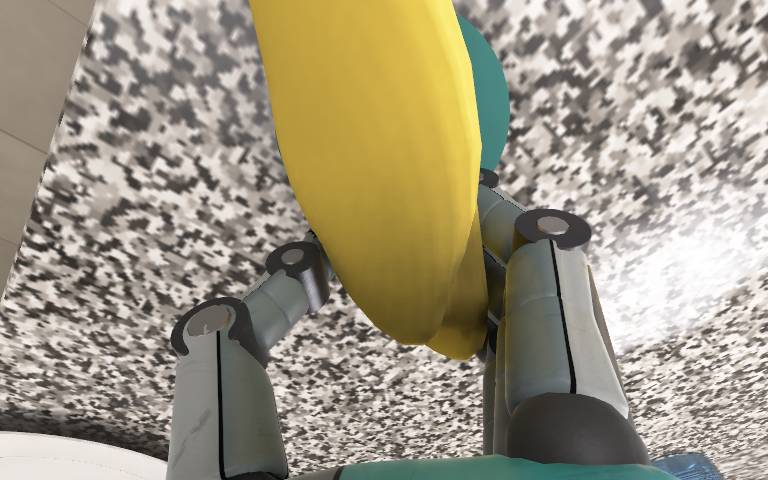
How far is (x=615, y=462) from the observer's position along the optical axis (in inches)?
1.45

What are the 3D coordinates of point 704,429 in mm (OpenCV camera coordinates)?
(284, 168, 307)

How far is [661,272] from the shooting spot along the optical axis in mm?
192

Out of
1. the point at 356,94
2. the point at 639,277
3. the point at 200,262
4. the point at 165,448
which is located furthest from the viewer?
the point at 165,448

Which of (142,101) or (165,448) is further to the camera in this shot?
(165,448)

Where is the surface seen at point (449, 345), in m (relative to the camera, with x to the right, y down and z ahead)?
(0.019, 0.030, 0.100)

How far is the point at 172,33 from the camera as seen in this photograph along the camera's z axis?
4.52 inches

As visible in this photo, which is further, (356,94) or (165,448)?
(165,448)

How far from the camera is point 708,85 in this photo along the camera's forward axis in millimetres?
135

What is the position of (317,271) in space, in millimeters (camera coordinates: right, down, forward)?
(-19, 9, 101)

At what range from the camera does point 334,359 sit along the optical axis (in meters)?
0.220

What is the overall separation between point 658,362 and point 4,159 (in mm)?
1566

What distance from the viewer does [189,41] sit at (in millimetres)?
116

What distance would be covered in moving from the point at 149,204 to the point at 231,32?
82 millimetres

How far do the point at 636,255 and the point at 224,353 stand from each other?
201 millimetres

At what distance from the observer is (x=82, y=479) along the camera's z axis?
11.21 inches

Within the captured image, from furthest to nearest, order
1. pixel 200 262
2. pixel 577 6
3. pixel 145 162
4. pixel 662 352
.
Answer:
1. pixel 662 352
2. pixel 200 262
3. pixel 145 162
4. pixel 577 6

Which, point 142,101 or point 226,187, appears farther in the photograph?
point 226,187

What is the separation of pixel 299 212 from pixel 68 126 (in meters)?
0.090

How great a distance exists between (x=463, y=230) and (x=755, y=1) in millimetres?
150

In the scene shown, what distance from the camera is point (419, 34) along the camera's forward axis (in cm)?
4.8

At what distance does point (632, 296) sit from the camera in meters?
0.202

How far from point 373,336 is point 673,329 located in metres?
0.192
